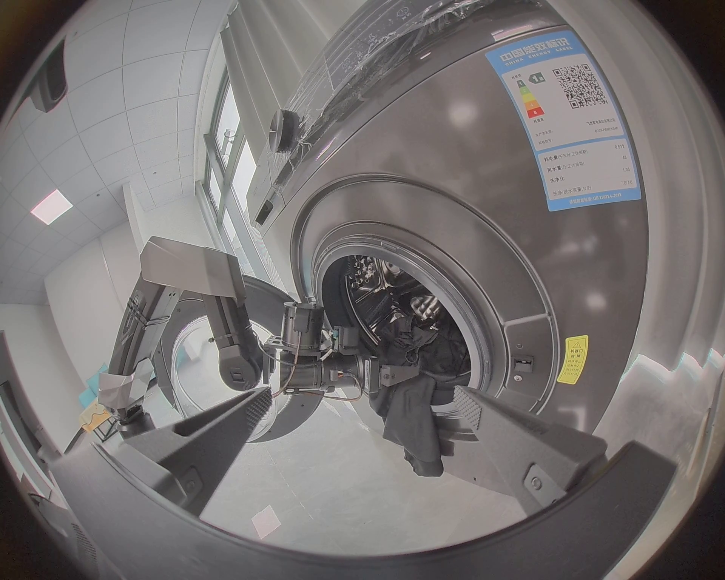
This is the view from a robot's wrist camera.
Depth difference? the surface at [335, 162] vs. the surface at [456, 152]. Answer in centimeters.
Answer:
approx. 7.3 centimetres
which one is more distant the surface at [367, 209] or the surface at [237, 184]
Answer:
the surface at [237, 184]
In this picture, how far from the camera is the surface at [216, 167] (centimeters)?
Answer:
approx. 190.2 centimetres
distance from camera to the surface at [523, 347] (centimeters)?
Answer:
approx. 13.9 centimetres
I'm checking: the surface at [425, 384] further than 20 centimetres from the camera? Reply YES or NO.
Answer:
YES
